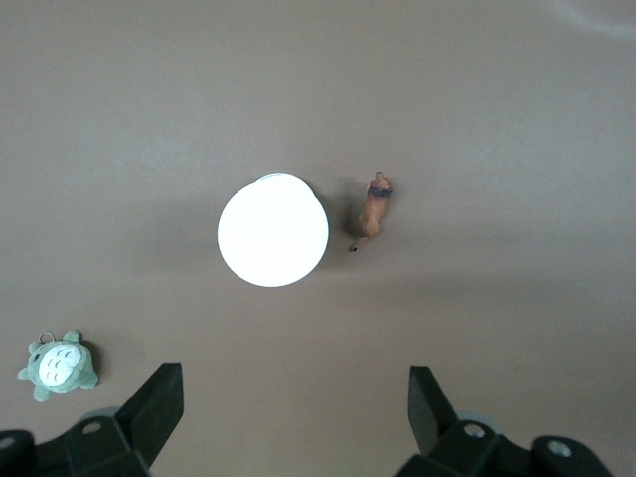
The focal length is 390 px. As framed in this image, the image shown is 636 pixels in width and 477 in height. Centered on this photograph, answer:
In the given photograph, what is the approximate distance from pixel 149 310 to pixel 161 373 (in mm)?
553

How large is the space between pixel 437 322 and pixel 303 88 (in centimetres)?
44.4

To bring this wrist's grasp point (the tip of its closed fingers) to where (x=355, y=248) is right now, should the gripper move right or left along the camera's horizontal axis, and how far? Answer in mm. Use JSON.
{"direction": "right", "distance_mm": 67}

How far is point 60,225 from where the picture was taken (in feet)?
2.02

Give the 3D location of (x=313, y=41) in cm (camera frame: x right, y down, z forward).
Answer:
(-1.2, -31.1, 59.1)

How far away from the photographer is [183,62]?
589 mm

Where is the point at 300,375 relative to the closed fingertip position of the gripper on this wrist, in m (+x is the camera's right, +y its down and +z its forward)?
(-0.025, 0.166, 0.499)

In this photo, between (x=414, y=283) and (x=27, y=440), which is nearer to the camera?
(x=27, y=440)

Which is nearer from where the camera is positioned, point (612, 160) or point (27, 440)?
point (27, 440)

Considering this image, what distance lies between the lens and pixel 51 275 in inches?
24.65

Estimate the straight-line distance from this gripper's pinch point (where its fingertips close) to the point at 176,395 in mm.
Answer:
49

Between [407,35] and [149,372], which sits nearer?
[407,35]

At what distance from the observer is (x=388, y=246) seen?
639 millimetres

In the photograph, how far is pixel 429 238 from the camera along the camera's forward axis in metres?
0.64

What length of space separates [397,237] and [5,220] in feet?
2.07

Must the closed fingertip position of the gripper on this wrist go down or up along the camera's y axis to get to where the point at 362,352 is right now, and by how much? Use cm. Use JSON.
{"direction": "down", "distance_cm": 12.6}

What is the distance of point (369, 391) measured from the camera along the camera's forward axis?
67.1 centimetres

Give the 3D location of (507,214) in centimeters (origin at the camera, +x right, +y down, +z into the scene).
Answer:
(31.0, -4.8, 63.7)

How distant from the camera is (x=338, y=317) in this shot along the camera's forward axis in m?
0.65

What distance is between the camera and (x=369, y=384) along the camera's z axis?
0.67 meters

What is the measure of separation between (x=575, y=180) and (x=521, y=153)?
105mm

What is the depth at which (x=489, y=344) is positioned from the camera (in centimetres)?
66.7

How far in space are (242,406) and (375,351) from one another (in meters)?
0.25

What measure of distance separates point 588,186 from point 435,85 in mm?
307

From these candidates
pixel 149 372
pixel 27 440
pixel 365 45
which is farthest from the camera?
pixel 149 372

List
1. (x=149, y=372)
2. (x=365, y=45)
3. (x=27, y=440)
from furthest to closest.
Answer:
(x=149, y=372)
(x=365, y=45)
(x=27, y=440)

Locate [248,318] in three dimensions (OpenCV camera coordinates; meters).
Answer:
(-0.121, 0.127, 0.647)
